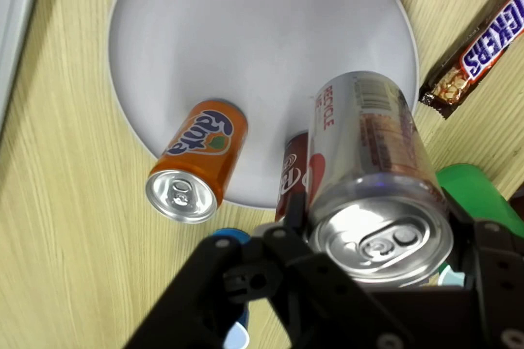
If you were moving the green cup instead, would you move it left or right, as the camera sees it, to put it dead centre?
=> left
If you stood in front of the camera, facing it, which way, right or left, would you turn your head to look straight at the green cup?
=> left
